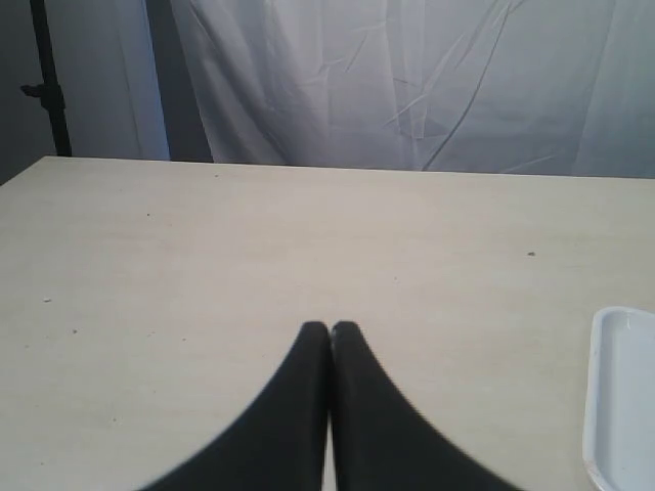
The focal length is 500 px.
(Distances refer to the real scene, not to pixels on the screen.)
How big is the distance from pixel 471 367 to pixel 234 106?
661 mm

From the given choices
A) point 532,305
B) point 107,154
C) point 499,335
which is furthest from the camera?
point 107,154

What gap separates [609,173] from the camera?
2.649ft

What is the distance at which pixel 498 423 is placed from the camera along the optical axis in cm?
33.1

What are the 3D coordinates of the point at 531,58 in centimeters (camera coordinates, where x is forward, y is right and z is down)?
(74.3, 30.1, -24.0)

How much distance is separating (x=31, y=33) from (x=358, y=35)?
48.8 cm

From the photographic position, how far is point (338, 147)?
2.759ft

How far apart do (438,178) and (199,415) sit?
0.448 meters

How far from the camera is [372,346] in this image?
390mm

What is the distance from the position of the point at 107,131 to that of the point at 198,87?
0.203m

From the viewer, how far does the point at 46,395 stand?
1.126 ft

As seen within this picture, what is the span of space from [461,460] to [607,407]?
342 millimetres

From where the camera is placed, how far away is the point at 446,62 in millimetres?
760

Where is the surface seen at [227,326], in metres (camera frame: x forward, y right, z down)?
(0.406, -0.079, 0.084)

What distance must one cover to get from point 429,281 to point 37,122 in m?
0.698

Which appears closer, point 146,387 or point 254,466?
point 254,466

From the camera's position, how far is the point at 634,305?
0.442 m

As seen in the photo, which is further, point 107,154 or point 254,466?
point 107,154

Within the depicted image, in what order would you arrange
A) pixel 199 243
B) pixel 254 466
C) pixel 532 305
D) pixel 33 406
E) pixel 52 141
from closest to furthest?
pixel 254 466 < pixel 33 406 < pixel 532 305 < pixel 199 243 < pixel 52 141

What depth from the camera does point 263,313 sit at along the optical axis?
1.379 ft

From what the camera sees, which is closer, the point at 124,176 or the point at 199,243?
the point at 199,243

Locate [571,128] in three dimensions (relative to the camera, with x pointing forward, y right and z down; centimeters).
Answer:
(78.0, 37.7, -14.5)

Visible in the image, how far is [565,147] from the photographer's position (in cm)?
79.7
